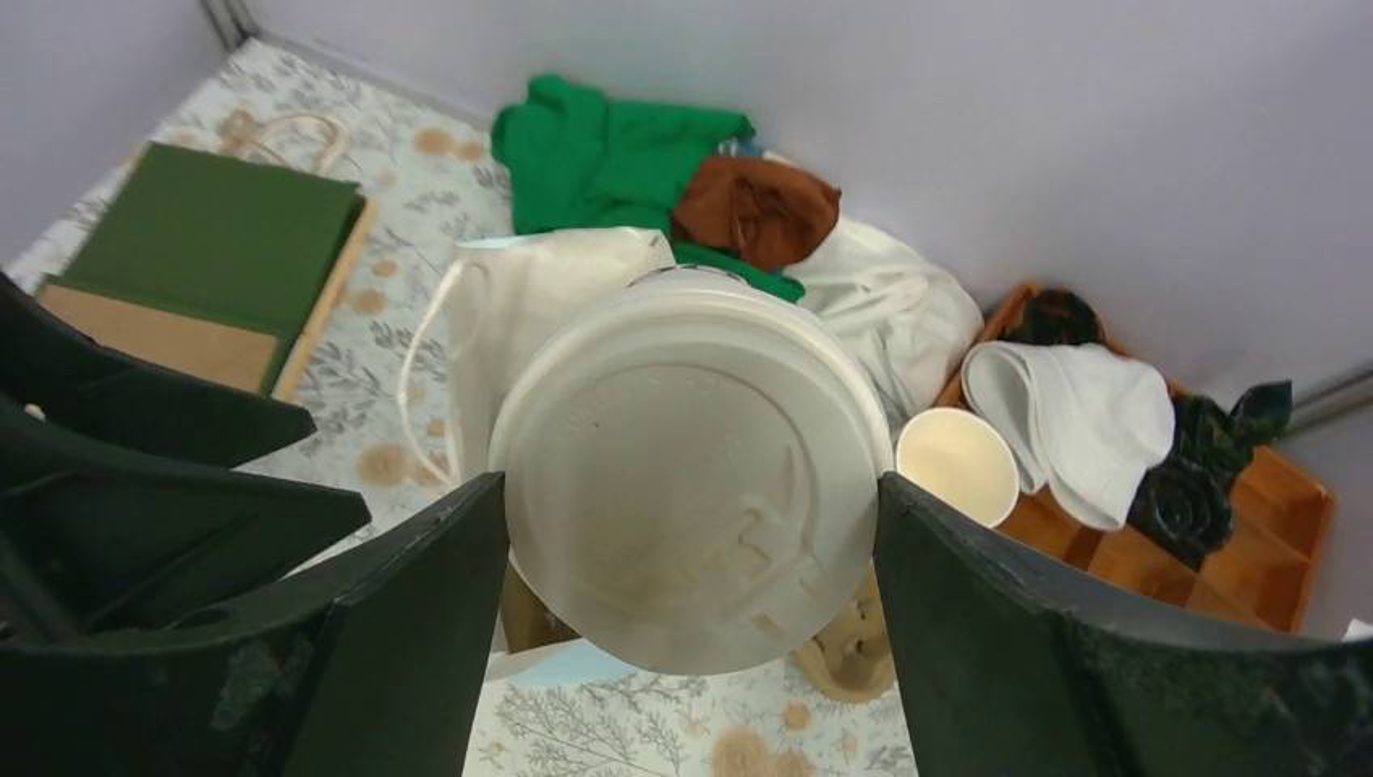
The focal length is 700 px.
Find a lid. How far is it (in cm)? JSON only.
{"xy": [693, 444], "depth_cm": 14.0}
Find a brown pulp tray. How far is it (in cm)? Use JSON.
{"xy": [1250, 583], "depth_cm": 61.5}
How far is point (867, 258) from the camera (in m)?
0.68
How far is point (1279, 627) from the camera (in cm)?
58.8
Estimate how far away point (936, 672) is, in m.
0.11
